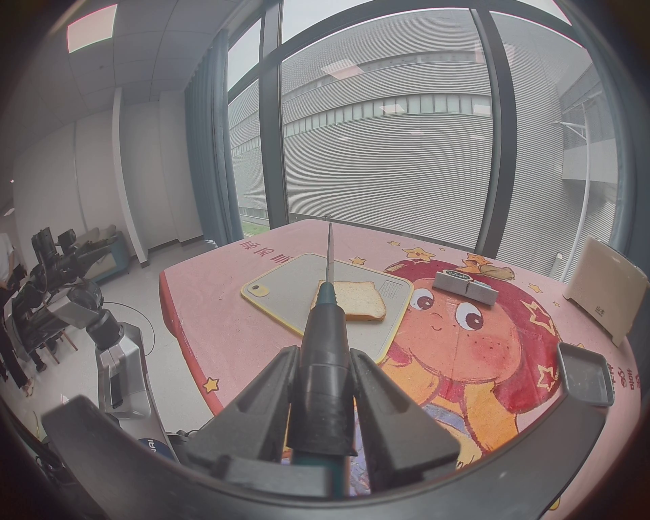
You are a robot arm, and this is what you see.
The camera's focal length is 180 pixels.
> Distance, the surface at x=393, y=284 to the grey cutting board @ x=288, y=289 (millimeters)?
Looks like 177 mm.
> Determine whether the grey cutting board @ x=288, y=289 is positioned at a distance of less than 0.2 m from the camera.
No
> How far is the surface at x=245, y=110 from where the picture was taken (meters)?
Looks like 1.267 m.
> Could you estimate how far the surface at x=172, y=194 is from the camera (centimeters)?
Looks like 227.3 cm.
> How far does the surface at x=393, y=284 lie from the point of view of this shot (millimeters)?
Roughly 287 mm from the viewpoint.
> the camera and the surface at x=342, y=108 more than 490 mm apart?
Yes
